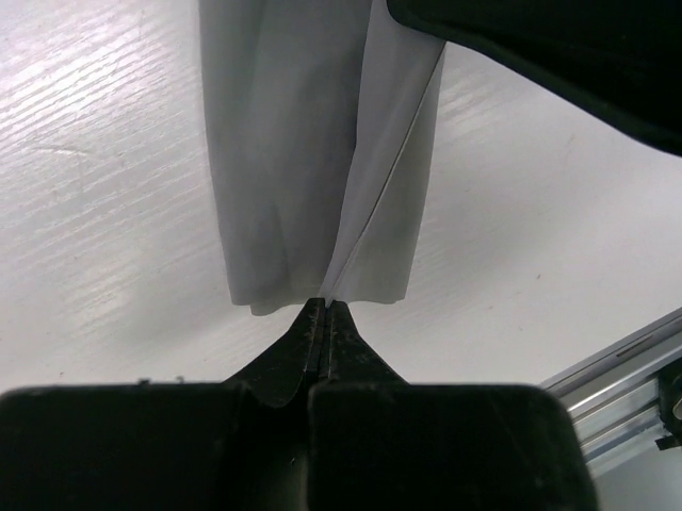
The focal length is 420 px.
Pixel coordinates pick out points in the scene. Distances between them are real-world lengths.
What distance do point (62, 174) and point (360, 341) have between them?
4.65 inches

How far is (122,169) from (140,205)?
0.014m

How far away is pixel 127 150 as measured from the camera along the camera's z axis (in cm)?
14.2

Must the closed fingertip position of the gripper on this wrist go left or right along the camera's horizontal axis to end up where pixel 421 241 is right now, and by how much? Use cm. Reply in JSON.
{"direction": "right", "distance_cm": 4.1}

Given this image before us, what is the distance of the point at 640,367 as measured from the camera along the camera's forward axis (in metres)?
0.276

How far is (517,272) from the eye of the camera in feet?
0.692

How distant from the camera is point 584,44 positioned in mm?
72

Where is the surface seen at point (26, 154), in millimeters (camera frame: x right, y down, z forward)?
(-104, -35, 135)

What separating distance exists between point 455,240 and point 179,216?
0.119m

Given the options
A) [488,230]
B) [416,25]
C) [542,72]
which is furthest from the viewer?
[488,230]

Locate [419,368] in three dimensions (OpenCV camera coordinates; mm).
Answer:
(40, 57, 221)

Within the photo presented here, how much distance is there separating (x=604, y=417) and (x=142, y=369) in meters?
0.296

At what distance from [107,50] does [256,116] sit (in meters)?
0.049

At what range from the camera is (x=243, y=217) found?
0.534 feet

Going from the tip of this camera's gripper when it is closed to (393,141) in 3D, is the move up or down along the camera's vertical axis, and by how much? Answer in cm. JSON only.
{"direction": "up", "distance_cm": 6.0}

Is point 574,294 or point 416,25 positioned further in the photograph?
point 574,294

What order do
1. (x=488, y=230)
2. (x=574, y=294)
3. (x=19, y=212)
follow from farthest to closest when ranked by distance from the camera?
(x=574, y=294), (x=488, y=230), (x=19, y=212)

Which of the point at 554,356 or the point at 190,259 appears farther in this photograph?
the point at 554,356

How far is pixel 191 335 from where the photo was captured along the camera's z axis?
0.179 m

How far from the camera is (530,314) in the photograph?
226 mm

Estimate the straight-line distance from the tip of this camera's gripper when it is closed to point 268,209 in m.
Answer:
0.046

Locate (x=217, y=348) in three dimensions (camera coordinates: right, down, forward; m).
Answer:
(-0.056, 0.039, 0.185)

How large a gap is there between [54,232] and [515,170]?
0.187m

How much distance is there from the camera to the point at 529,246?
0.675 feet

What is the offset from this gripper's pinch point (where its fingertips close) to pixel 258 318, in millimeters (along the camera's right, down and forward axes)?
(-32, 9, 34)

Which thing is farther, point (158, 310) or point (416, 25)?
point (158, 310)

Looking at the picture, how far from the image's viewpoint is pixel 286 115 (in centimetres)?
15.0
